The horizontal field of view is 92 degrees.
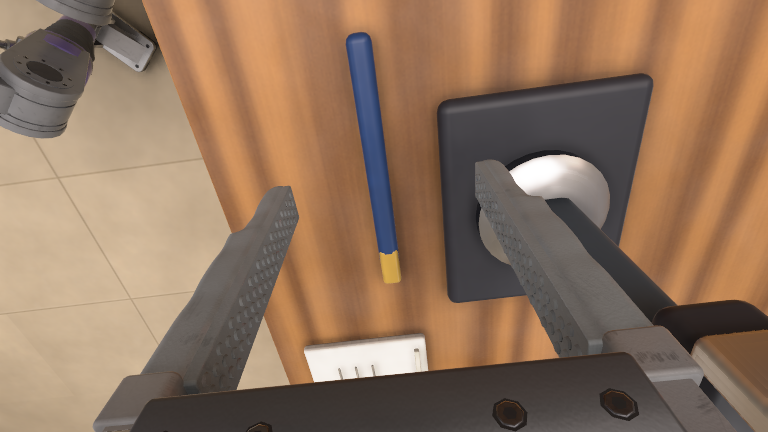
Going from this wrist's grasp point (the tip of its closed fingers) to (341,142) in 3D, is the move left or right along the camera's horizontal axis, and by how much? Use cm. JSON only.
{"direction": "left", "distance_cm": 2.6}

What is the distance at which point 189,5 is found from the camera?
7.54 inches

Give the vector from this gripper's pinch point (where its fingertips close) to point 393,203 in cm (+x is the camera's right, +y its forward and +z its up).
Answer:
(0.6, 8.2, -0.3)

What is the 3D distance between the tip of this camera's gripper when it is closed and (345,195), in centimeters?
8.2

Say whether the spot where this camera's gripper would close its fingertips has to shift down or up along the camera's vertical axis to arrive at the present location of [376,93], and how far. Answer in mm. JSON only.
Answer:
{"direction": "up", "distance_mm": 56}

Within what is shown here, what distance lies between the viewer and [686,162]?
9.46 inches

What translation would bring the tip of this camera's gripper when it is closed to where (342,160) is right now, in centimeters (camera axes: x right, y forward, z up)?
(-2.6, 6.6, 2.3)

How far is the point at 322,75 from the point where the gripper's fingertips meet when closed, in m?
0.09

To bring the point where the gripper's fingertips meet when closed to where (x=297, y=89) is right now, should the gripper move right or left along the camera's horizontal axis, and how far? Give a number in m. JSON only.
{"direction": "left", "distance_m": 0.049}

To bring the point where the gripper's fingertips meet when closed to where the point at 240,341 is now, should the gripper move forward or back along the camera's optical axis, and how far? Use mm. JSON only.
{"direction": "back", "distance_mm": 67}

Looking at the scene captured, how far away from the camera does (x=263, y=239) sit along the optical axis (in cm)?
12.7

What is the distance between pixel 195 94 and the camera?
0.21m

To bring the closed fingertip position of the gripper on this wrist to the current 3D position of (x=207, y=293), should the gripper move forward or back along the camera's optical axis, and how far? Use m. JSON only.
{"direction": "back", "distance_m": 0.064}

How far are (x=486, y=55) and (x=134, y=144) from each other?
1097 millimetres

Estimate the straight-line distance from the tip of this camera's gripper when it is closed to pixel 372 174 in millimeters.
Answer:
63

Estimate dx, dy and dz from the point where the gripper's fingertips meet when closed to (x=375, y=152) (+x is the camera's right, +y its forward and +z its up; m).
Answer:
(-0.005, 0.054, 0.026)

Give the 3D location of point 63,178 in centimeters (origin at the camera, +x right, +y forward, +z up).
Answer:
(-90.5, 105.9, 10.6)

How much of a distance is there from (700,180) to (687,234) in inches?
1.69

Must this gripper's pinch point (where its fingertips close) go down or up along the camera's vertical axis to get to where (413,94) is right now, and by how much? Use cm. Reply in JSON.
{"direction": "up", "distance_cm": 5.8}

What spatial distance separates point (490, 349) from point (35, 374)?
1.89 metres
